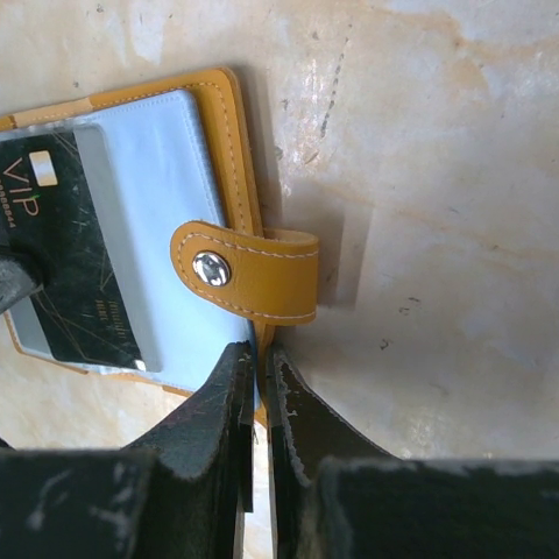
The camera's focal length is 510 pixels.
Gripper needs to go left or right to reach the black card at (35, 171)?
left
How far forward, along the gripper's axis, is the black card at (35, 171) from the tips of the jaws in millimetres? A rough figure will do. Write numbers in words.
fifty-five millimetres
